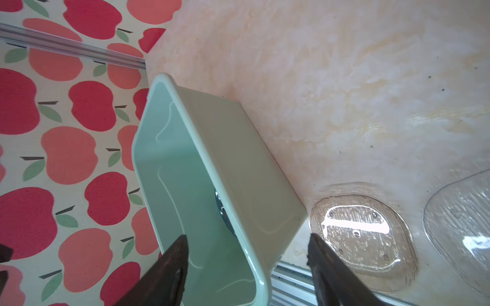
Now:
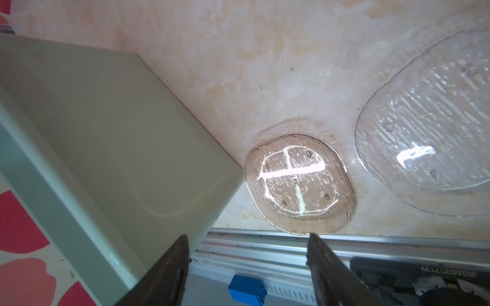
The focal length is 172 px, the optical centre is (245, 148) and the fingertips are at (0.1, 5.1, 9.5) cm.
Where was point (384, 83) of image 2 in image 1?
[456, 180]
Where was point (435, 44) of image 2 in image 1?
out of view
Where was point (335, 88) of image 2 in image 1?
[408, 170]
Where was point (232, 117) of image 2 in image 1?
[308, 167]
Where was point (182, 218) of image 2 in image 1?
[270, 238]
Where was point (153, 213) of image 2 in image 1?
[261, 228]
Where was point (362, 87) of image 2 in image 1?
[434, 176]
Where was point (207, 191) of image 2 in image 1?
[286, 222]
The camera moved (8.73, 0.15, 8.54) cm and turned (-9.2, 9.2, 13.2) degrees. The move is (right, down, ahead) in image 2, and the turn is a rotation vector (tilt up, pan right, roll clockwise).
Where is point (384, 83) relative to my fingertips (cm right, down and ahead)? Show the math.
In image 1: (456, 180)
Lens distortion: small, but non-square pixels can throw off triangulation
Estimated depth ≈ 17.0 cm
Right of the camera ≈ 13.8 cm
Down from the camera ≈ -6.0 cm
From the fingertips = (right, down, depth) − fingertips = (13.8, -6.0, 17.0) − (0.1, 5.1, 9.5) = (13.7, -11.1, 7.5) cm
Would closing now pinch that exact spot? no
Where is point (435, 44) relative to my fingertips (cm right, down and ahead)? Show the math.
In image 1: out of view, so can't triangulate
Estimated depth ≈ 14.7 cm
Right of the camera ≈ 16.3 cm
Down from the camera ≈ -8.3 cm
From the fingertips = (right, down, depth) − fingertips = (16.3, -8.3, 14.7) − (0.1, 5.1, 9.5) = (16.2, -13.4, 5.2) cm
Would closing now pinch that exact spot? no
